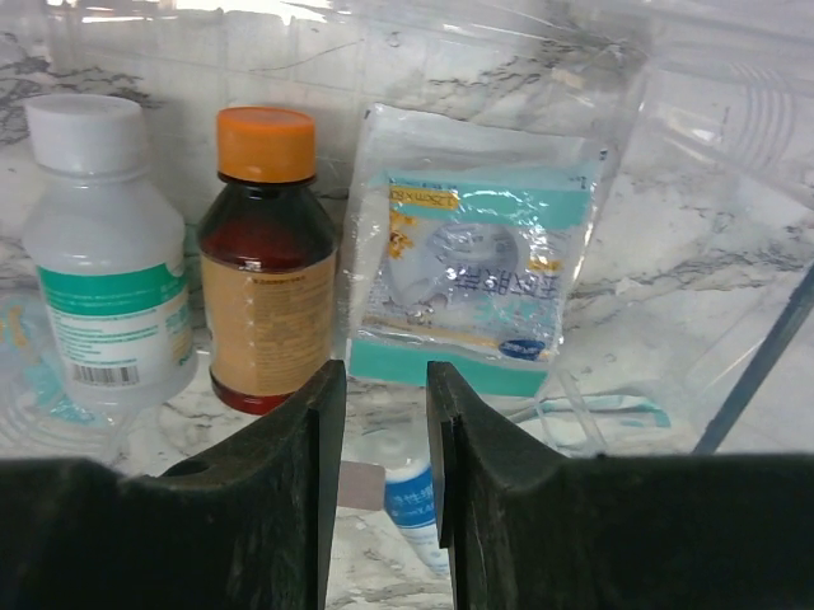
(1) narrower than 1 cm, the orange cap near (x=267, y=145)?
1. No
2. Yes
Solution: 1
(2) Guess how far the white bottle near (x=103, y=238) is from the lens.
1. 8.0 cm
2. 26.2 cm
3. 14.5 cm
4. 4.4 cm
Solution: 3
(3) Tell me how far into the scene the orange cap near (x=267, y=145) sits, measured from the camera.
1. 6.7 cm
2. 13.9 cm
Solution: 2
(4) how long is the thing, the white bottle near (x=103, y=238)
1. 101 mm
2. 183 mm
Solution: 1
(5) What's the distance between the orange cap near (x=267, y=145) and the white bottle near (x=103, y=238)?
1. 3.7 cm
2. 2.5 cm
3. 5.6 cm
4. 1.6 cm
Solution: 3
